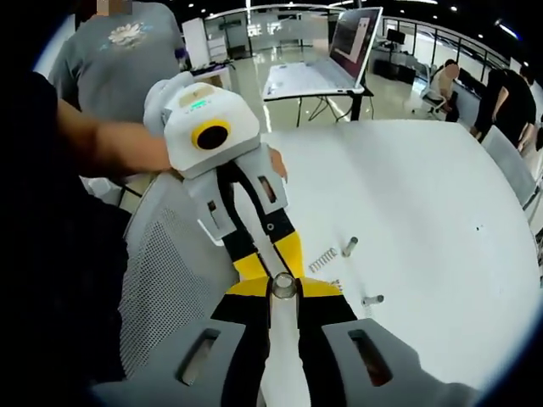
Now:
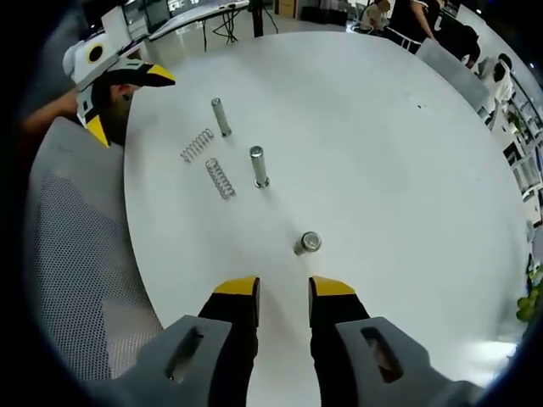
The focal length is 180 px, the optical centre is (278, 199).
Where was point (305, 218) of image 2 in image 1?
hidden
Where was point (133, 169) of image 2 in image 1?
hidden
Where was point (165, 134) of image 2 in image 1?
hidden
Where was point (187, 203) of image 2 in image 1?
hidden
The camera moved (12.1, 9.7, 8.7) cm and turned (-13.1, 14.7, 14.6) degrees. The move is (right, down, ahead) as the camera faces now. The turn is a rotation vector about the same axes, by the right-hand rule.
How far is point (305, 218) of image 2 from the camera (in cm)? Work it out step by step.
In image 1: hidden, so can't triangulate
Estimated depth ≈ 18.4 cm
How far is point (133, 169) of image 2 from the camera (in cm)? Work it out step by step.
In image 1: hidden, so can't triangulate
Estimated depth ≈ 21.4 cm
